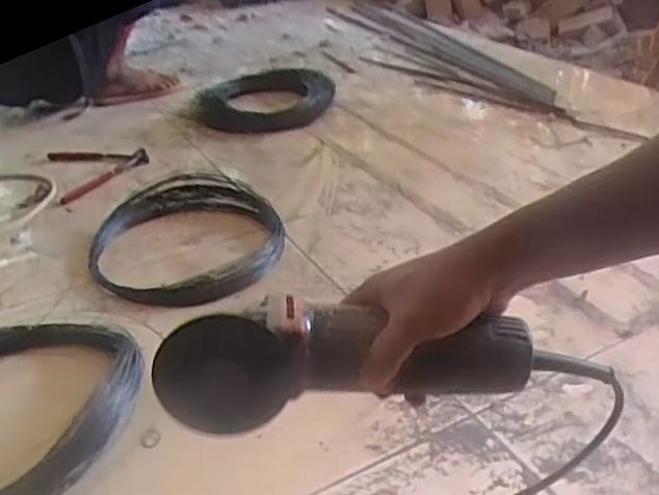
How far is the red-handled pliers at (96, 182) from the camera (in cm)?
115.3
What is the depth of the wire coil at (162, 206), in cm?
91.3
